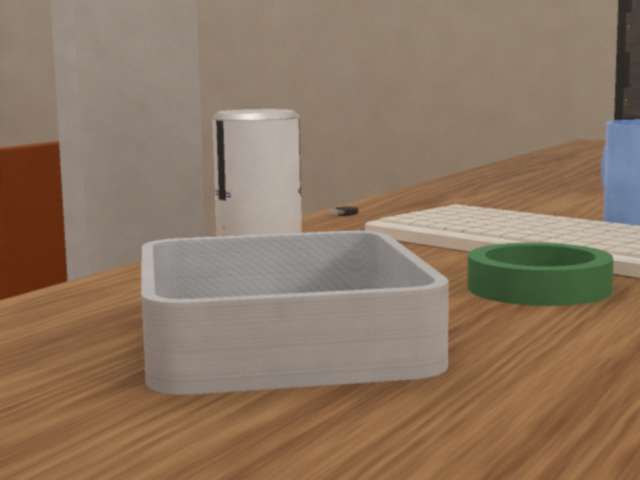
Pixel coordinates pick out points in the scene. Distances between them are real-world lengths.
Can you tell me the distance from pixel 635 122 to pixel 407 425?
57.1 cm

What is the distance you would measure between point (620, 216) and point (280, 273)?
36.0 cm

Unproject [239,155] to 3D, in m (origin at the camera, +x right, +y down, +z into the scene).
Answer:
(-0.059, -0.062, 0.768)

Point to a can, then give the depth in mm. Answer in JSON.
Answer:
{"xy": [257, 172], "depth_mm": 768}

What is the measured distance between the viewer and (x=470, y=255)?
0.73 meters

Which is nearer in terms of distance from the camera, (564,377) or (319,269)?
(564,377)

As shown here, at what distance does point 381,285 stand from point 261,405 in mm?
200

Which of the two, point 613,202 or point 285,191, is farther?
point 613,202

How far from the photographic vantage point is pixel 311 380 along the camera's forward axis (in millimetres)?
527

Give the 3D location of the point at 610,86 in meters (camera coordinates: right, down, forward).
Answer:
(1.326, -0.701, 4.754)

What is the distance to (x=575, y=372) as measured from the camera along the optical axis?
0.54 meters

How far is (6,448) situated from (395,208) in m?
0.70

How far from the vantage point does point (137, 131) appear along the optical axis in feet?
7.35

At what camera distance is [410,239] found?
2.963 ft

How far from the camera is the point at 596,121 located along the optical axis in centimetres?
476.4

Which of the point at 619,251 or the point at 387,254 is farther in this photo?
the point at 619,251

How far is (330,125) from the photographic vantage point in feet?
14.48

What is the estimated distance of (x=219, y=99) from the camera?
13.987 ft

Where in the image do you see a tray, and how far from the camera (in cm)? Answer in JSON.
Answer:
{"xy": [289, 323], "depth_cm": 52.0}
